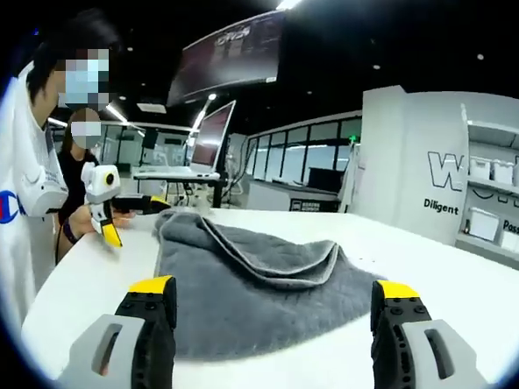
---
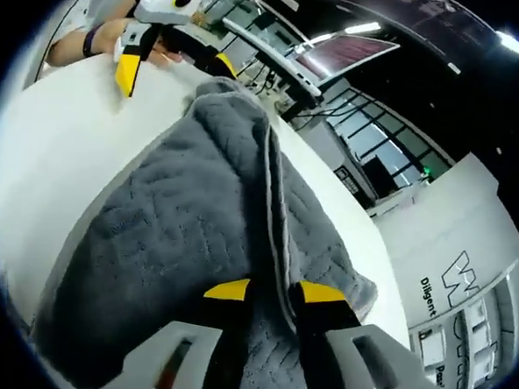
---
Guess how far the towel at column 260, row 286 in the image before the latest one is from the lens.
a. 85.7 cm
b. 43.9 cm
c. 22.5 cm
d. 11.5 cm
c
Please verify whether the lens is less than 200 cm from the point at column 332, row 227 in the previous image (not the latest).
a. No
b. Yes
b
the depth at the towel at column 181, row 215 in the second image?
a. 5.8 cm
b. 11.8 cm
b
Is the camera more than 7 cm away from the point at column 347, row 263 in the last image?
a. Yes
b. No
a
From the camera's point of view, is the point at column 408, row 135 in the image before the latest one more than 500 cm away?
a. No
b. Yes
a
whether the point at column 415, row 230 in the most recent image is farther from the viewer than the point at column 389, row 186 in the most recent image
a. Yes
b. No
b
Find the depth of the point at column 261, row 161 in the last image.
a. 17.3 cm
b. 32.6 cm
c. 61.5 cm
a
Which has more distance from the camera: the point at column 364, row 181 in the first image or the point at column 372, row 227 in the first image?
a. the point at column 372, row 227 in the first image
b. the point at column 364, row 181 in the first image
b
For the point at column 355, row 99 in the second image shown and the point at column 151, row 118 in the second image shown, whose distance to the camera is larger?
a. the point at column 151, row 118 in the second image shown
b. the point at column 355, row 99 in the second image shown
b
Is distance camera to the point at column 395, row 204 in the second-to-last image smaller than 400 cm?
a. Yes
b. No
a
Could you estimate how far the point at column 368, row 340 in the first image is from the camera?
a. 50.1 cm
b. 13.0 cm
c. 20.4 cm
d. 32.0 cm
b
